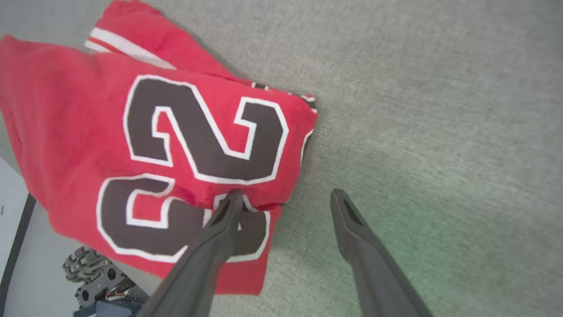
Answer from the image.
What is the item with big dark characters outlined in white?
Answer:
A red sports jersey
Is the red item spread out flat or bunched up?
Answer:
It is bunched up and creased.
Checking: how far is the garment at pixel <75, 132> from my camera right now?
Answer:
4.1 inches
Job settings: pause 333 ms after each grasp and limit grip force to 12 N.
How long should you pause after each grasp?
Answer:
You should pause for 333 ms after each grasp.
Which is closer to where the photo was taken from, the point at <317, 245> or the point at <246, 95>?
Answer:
The point at <246, 95>
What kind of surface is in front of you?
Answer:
It is a plain grey surface that looks like fabric.
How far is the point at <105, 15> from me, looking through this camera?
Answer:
5.9 inches
